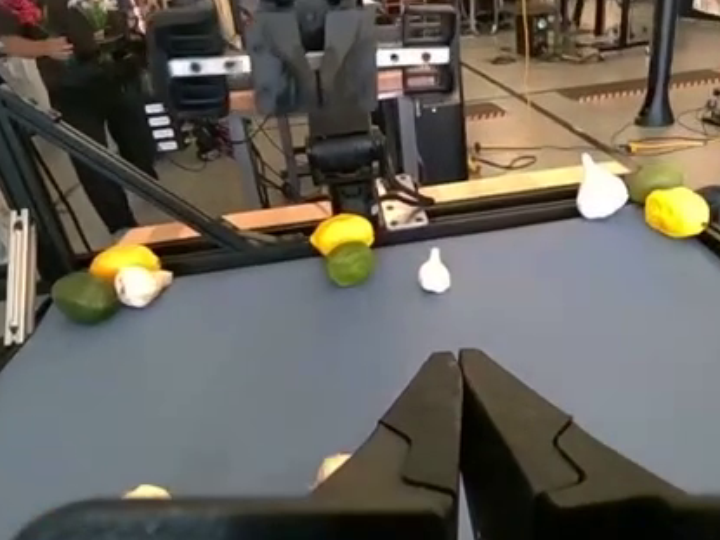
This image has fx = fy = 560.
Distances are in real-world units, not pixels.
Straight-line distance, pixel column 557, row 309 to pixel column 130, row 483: 0.375 m.
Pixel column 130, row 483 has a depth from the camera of 0.399 m.
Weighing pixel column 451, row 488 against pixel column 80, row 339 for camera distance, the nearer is pixel column 451, row 488.
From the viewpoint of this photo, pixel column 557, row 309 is 0.507 m away.
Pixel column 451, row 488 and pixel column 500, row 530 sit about 0.023 m from each other.
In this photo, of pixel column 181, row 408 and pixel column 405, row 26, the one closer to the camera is pixel column 405, row 26.
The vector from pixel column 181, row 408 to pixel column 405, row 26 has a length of 0.335 m.
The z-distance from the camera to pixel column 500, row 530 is 0.075 m.
